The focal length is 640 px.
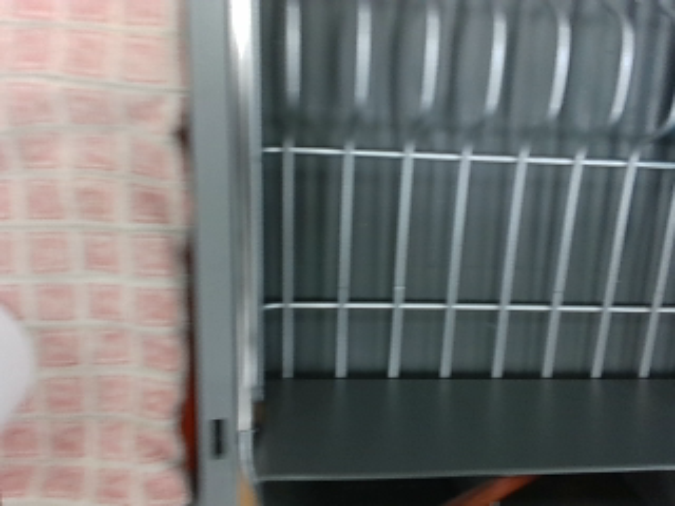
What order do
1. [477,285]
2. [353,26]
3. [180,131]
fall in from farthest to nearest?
1. [477,285]
2. [353,26]
3. [180,131]

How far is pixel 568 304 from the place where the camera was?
1.244ft

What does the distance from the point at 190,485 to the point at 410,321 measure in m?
0.147

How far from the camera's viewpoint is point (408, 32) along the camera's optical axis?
0.332 m

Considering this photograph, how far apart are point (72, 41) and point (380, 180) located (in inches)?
6.47

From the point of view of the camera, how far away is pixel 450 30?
33.4 centimetres

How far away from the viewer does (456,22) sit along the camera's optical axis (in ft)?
1.095

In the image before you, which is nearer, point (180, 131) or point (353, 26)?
point (180, 131)

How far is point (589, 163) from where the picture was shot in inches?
14.08

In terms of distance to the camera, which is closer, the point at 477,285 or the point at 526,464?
the point at 526,464

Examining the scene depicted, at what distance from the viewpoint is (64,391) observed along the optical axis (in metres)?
0.296

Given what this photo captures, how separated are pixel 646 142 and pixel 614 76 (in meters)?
0.041

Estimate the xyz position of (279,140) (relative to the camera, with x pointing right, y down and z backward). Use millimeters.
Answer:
(-36, -58, -336)

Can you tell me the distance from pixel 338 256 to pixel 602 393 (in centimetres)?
16.5

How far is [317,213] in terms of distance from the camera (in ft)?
1.147

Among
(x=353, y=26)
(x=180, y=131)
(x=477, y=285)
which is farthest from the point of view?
(x=477, y=285)

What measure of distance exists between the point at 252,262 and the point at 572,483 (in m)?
0.217

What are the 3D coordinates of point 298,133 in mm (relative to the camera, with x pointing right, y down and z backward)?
(-26, -62, -337)

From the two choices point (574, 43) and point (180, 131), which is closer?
point (180, 131)

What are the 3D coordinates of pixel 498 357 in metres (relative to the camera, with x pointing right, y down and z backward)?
(0.088, 0.062, -0.377)

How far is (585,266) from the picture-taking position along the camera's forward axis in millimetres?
375

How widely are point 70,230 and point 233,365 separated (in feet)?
0.293

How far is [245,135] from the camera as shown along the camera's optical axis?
9.77 inches
